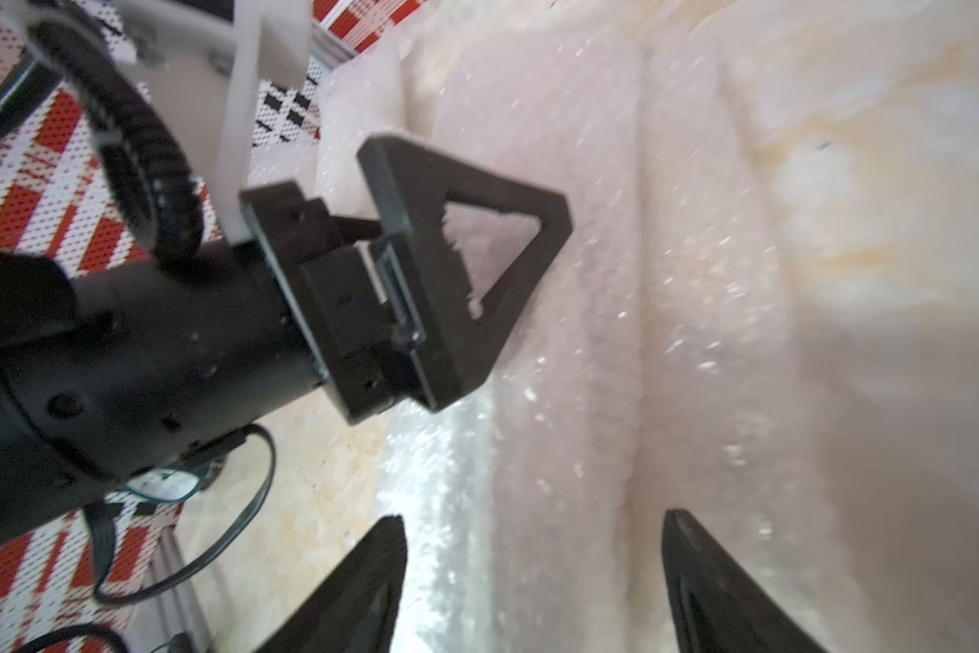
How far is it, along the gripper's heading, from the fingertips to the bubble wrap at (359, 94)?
about 36.3cm

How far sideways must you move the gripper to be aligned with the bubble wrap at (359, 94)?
left by 17.1cm

